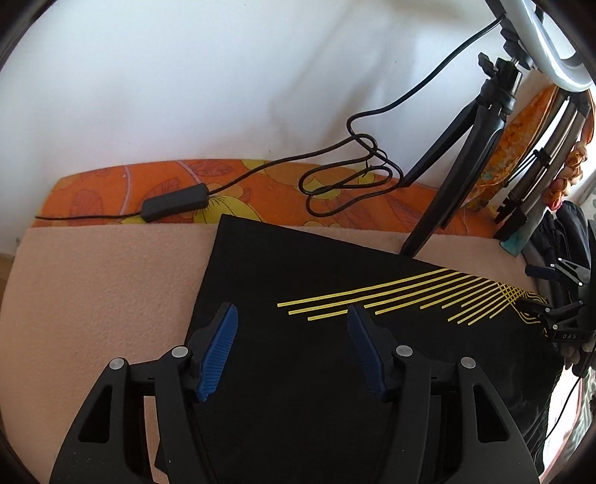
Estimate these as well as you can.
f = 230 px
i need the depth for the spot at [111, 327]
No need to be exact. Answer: About 115 millimeters
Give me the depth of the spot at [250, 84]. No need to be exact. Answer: About 178 millimeters
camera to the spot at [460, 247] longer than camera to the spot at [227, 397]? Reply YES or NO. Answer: YES
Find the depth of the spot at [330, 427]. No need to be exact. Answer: About 97 millimeters
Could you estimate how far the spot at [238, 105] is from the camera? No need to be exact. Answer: About 197 millimeters
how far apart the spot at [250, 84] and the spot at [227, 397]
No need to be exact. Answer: About 248 millimeters
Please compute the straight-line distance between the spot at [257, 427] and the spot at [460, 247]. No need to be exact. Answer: About 248 millimeters
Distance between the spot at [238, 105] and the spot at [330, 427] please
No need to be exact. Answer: About 275 millimeters
